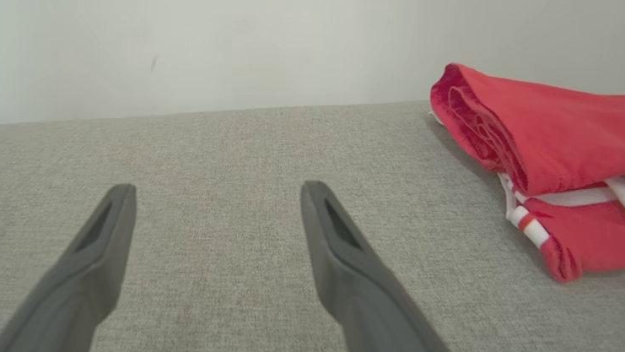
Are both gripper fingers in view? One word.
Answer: Yes
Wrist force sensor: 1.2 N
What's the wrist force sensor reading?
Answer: The wrist force sensor reads 1.2 N.
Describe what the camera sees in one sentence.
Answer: Two dark gripper fingers reach over a flat grey fabric-like surface, with folded red cloth with white trim on the right and a pale wall behind.
Is the spot at 228,156 more remote from the camera than the table located at 468,242?
Answer: Yep.
